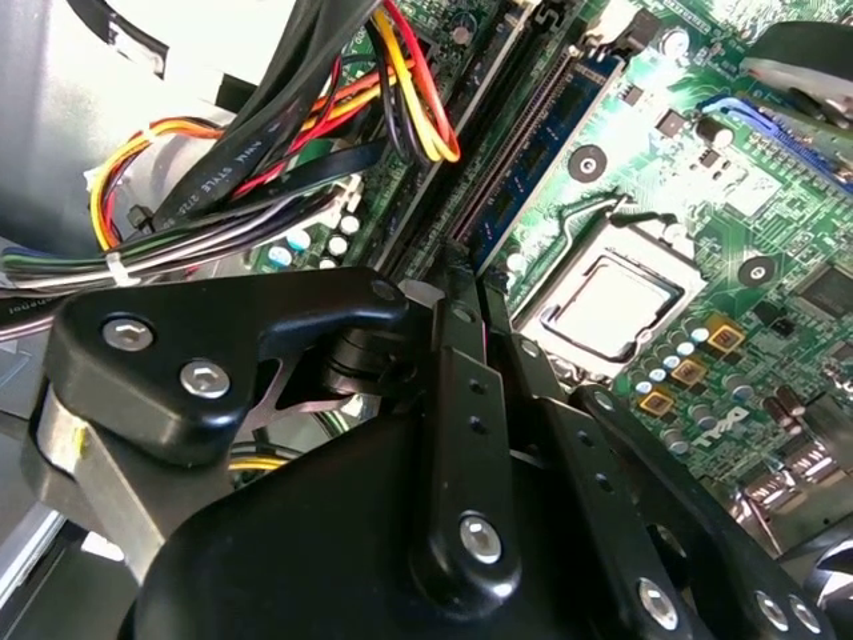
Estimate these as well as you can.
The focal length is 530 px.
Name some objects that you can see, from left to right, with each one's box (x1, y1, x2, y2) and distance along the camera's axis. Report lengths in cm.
1. black sleeved cable: [153, 0, 380, 229]; 8.7 cm
2. black sleeved cable: [221, 0, 324, 140]; 9.3 cm
3. black sleeved cable: [236, 139, 387, 211]; 12.0 cm
4. green motherboard: [296, 0, 853, 487]; 17.5 cm
5. black sleeved cable: [365, 23, 409, 161]; 9.5 cm
6. blue RAM stick: [468, 56, 625, 272]; 14.1 cm

